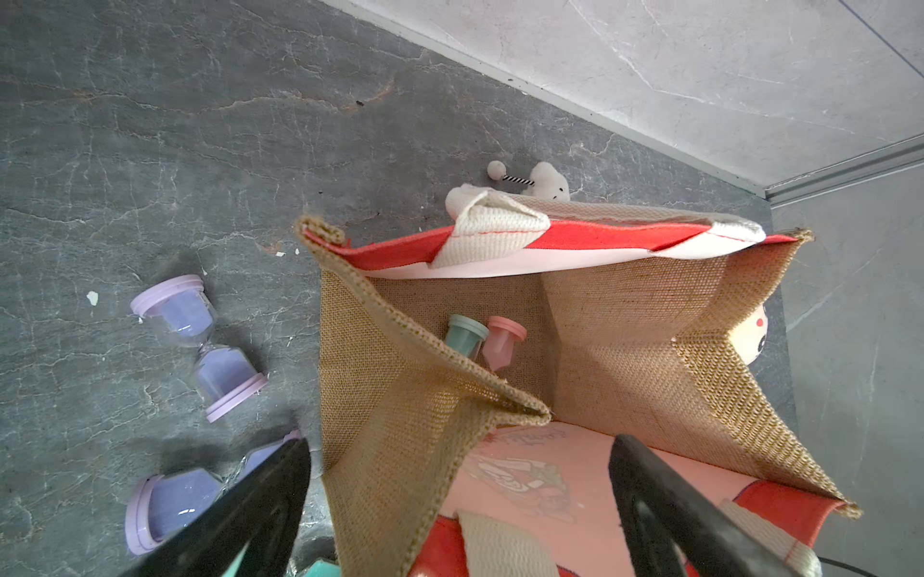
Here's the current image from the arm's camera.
the canvas bag at (627, 383) fingertip range:
18 centimeters.
